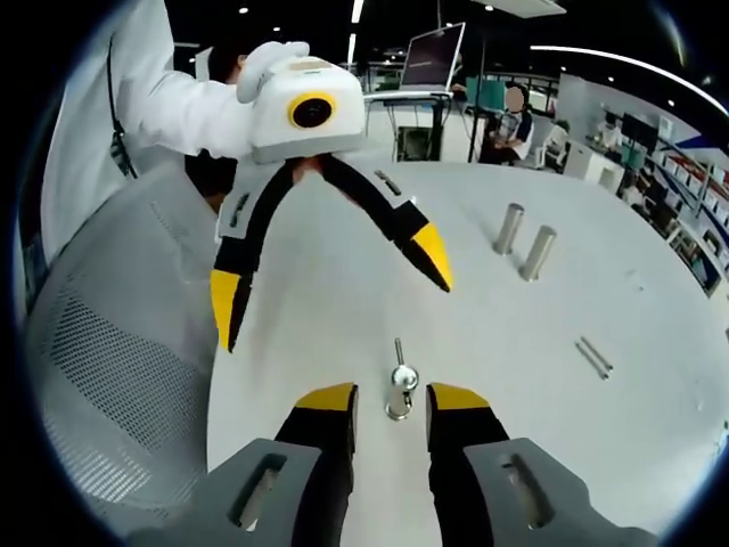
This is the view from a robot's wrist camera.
<question>What is the distance between the camera and the spot at x=369, y=287? Reply in plain English.</question>
<answer>I'd estimate 234mm.</answer>
<question>camera to the spot at x=207, y=285 distance pls
Reply in plain English.</question>
<answer>The depth is 227mm.</answer>
<question>Give me the depth of the spot at x=550, y=169. Reply in plain English.</question>
<answer>Depth: 2299mm.</answer>
<question>Depth reading at the spot at x=388, y=271? Reply in plain English.</question>
<answer>The camera is 251mm from the spot at x=388, y=271.</answer>
